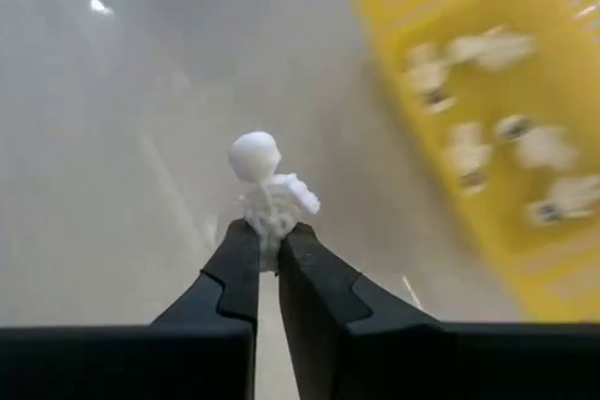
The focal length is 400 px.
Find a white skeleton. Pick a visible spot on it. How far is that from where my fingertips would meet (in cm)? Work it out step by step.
Where the fingertips would meet: pixel (279, 245), depth ≈ 10.9 cm
White skeleton: pixel (577, 192), depth ≈ 18.3 cm
Forward = object depth - fingertip depth = 18.3 - 10.9 = 7.4 cm
Right of the fingertips ≈ 14.4 cm
Down from the fingertips ≈ -1.1 cm
Total distance = √(forward² + right² + down²) = √(7.4² + 14.4² + (-1.1)²) = 16.2 cm
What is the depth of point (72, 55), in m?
0.24
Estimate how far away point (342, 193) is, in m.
0.21
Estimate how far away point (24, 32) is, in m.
0.25
